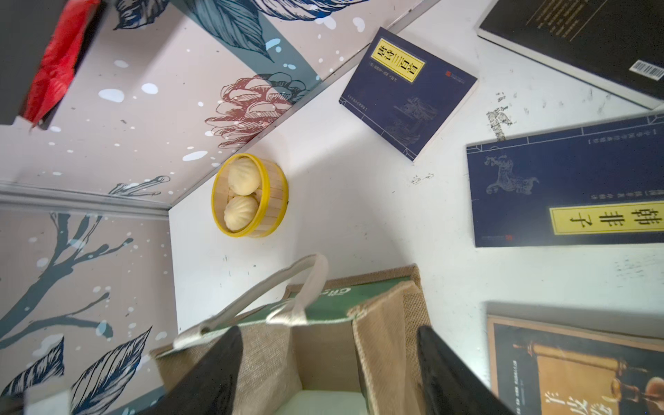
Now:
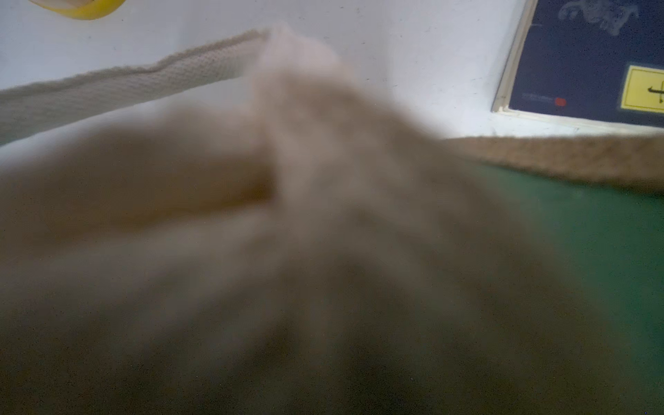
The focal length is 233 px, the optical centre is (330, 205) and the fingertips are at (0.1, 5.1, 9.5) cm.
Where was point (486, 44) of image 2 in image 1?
[454, 210]
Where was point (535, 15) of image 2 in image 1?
[472, 195]
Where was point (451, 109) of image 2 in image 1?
[447, 250]
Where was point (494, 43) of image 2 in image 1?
[459, 208]
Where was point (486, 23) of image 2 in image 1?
[450, 201]
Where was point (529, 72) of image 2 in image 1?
[482, 224]
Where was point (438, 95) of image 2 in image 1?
[436, 243]
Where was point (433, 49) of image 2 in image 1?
[425, 219]
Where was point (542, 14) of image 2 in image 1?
[476, 193]
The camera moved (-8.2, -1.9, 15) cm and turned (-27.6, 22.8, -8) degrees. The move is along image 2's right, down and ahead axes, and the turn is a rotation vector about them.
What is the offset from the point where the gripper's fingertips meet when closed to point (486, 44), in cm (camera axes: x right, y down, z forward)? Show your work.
Same point in image 1: (454, 210)
Lens distortion: small
Corrected for the turn = (454, 210) rotated by (27.6, -22.8, 8) degrees = (362, 107)
Parallax in x = 362 - 486 = -124 px
Pixels from centre = 362 - 330 = 32 px
Depth = (focal length × move right - pixels from centre × move ahead) / parallax = (233 × (-8.2) - 32 × 15) / (-124) = (-1910.6 - 480) / (-124) = -2390.6 / (-124) = 19.3 cm
Right of the camera ≈ 13.0 cm
Down from the camera ≈ -12.4 cm
Offset = (right, down, depth) - fingertips = (13.0, -12.4, 19.3) - (0.1, 5.1, 9.5) = (12.9, -17.5, 9.8) cm
Would the fingertips close on that exact spot? no
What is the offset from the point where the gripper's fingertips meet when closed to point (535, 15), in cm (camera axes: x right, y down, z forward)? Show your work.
Same point in image 1: (472, 195)
Lens distortion: small
Corrected for the turn = (472, 195) rotated by (27.6, -22.8, 8) degrees = (381, 95)
Parallax in x = 381 - 535 = -154 px
Pixels from centre = 381 - 330 = 51 px
Depth = (focal length × move right - pixels from centre × move ahead) / parallax = (233 × (-8.2) - 51 × 15) / (-154) = (-1910.6 - 765) / (-154) = -2675.6 / (-154) = 17.4 cm
Right of the camera ≈ 15.4 cm
Down from the camera ≈ -13.2 cm
Offset = (right, down, depth) - fingertips = (15.4, -13.2, 17.4) - (0.1, 5.1, 9.5) = (15.3, -18.3, 7.9) cm
Would the fingertips close on that exact spot? no
